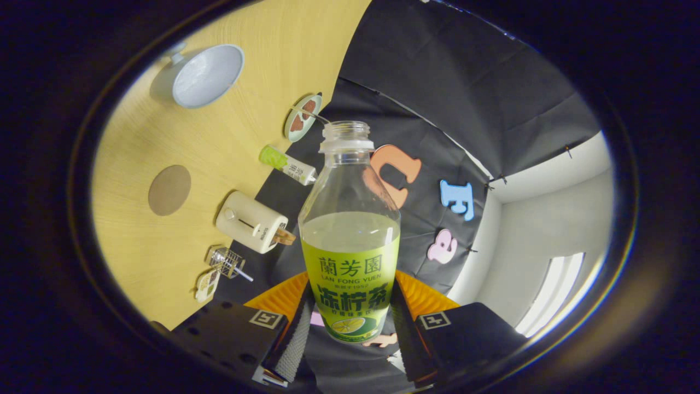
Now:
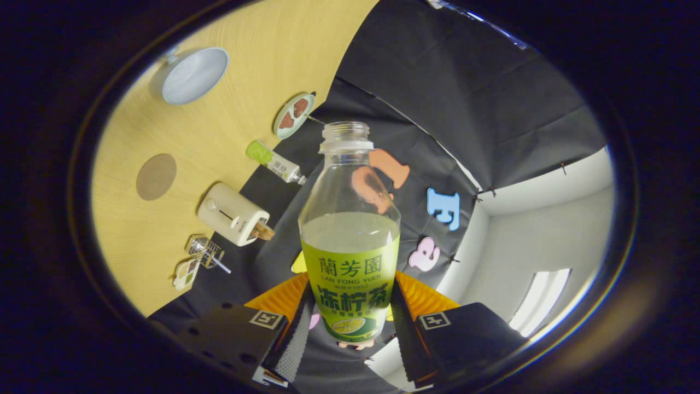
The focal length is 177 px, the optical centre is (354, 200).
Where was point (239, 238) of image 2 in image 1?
[261, 246]
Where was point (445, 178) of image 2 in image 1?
[457, 169]
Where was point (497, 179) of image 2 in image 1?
[507, 166]
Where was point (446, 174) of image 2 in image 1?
[457, 165]
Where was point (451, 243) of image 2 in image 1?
[468, 233]
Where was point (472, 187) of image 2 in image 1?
[483, 176]
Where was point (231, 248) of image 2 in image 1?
[252, 256]
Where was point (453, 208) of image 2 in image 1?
[467, 198]
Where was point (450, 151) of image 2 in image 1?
[458, 142]
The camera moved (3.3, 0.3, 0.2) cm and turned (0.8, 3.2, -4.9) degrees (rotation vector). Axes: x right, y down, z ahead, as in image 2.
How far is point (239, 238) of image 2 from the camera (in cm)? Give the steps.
In image 1: (261, 246)
Lens distortion: too large to triangulate
Estimated depth ≈ 41.2 cm
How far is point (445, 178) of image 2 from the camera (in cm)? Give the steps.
In image 1: (457, 169)
Lens distortion: too large to triangulate
Estimated depth ≈ 102.1 cm
